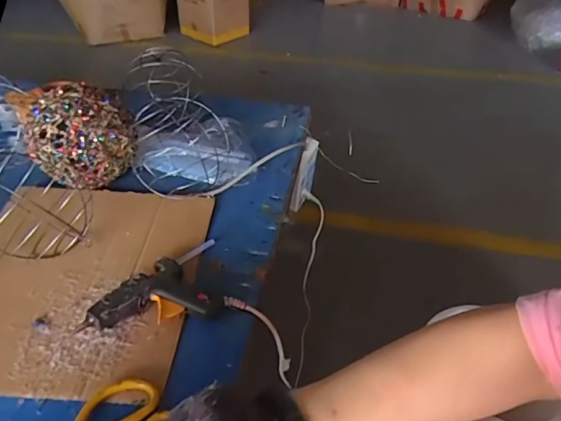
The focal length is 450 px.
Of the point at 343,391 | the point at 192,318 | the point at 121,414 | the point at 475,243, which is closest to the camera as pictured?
the point at 343,391

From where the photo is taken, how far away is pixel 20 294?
56.4cm

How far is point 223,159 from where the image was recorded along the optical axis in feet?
2.577

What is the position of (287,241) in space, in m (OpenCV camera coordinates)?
(0.025, 0.108, 1.561)

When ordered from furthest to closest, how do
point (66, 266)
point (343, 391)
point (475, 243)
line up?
1. point (475, 243)
2. point (66, 266)
3. point (343, 391)

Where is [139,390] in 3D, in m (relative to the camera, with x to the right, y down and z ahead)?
(-0.142, 0.182, 0.459)

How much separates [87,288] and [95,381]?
5.43 inches

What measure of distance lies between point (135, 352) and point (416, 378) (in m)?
0.307

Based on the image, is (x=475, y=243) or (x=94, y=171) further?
(x=475, y=243)

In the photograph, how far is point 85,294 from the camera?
0.565m

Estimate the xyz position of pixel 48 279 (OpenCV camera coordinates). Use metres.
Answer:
(-0.300, 0.088, 0.586)

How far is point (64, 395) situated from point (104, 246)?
22.0cm

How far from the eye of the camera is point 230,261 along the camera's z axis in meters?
0.607

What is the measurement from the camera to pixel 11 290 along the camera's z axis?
0.567 m

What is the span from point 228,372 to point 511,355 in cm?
27.1

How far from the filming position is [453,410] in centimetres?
35.0

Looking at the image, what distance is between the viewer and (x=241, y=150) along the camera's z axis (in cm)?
81.0

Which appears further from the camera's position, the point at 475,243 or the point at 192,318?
the point at 475,243

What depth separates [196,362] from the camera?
1.599 feet

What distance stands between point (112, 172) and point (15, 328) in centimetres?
26.5

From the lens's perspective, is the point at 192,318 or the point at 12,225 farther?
the point at 12,225

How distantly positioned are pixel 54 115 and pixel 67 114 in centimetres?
2.3

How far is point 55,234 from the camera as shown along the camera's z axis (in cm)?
64.5
